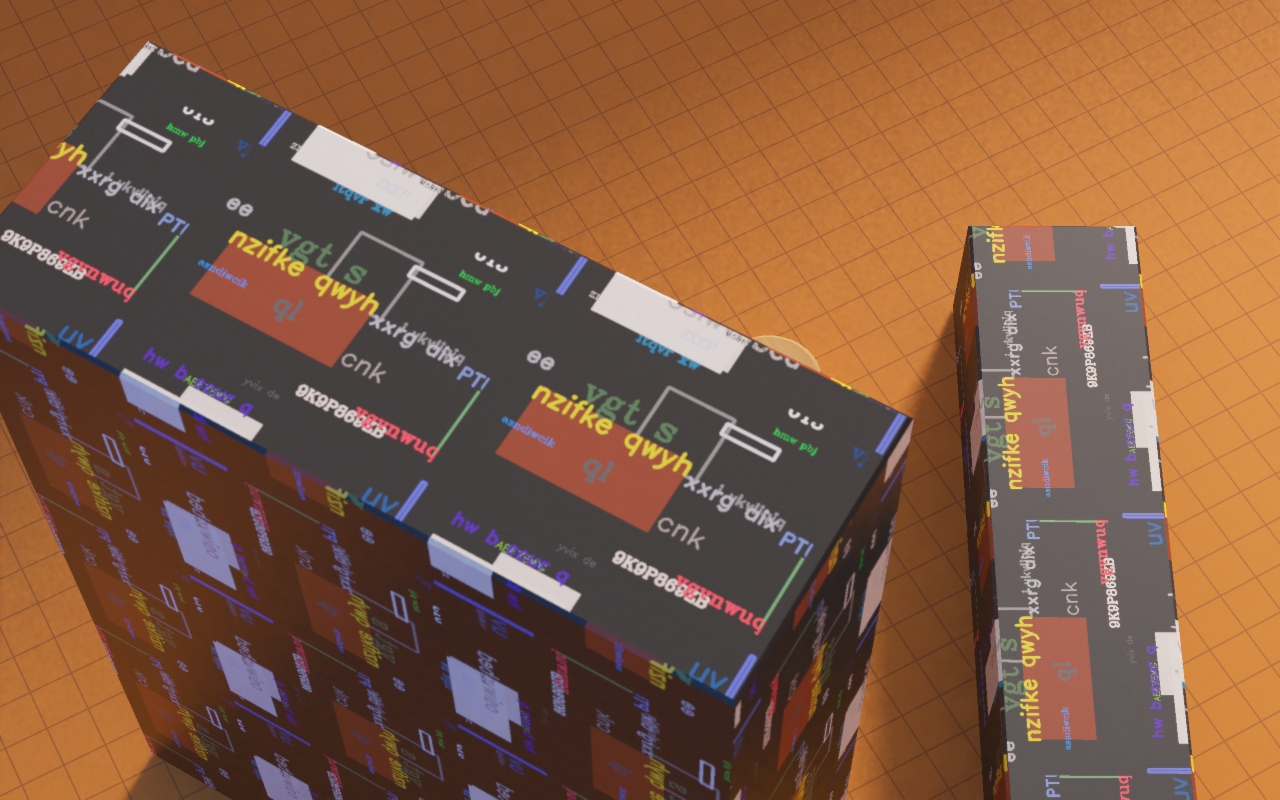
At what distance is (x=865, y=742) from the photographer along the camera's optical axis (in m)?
0.61

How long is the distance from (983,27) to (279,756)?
301 millimetres

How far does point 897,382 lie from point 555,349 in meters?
0.25

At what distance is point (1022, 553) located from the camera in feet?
1.94

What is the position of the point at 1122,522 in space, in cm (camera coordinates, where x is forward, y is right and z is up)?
(59.6, 11.2, -2.8)

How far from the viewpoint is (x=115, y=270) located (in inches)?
16.92

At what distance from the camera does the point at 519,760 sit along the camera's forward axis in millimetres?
466

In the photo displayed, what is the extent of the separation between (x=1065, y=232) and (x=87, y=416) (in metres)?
0.28

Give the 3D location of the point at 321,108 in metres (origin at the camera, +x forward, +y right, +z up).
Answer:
(0.705, -0.088, 0.080)

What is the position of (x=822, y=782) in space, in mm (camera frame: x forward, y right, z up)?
(517, 37, -77)

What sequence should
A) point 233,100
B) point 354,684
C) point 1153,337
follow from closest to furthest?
1. point 233,100
2. point 354,684
3. point 1153,337

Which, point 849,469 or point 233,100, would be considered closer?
point 849,469

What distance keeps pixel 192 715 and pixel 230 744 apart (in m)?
0.01

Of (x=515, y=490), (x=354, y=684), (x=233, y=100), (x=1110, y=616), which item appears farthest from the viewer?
(x=1110, y=616)

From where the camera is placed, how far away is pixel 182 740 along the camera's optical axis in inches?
23.02

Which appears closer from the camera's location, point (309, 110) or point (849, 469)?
point (849, 469)

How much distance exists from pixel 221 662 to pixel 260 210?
0.396ft

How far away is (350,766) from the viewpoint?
0.53 metres

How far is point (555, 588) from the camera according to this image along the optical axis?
15.75 inches

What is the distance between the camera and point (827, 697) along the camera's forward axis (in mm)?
470

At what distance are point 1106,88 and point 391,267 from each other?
33.2 cm

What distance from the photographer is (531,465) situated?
0.41 metres

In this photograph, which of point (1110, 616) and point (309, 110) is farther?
point (309, 110)
